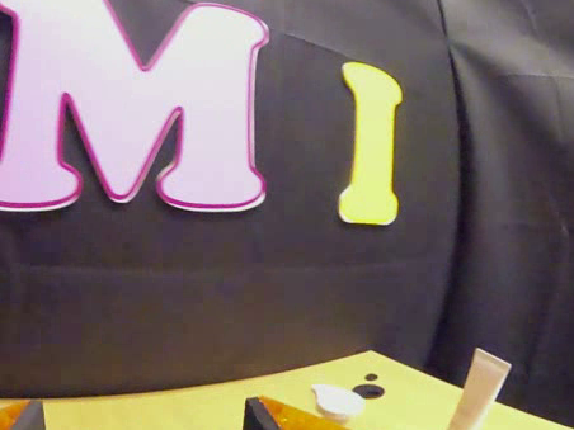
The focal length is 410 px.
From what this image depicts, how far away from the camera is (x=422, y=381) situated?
643 millimetres

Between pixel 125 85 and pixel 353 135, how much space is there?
36.6 centimetres

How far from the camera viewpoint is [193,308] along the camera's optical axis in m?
0.499

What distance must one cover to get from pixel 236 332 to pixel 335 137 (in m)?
0.353

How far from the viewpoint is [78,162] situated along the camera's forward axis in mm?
382

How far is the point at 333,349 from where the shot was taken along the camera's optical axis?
690 millimetres

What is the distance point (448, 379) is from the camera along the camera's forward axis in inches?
33.52

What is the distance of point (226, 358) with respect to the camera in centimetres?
54.9

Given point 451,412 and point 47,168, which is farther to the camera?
point 451,412

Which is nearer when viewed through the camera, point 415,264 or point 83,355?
point 83,355

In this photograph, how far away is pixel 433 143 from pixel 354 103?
25.5 cm

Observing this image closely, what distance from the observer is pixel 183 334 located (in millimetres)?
497

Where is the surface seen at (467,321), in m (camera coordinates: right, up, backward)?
(0.443, -0.264, -0.859)

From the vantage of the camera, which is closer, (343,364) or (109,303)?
(109,303)

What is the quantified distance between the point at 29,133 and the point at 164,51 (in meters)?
0.191

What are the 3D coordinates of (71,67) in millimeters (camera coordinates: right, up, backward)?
(-214, 182, -357)

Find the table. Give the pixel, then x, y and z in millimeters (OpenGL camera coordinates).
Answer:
[206,428], at (-83, -319, -464)

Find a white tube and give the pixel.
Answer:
[479,402]

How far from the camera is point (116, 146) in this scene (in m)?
0.402
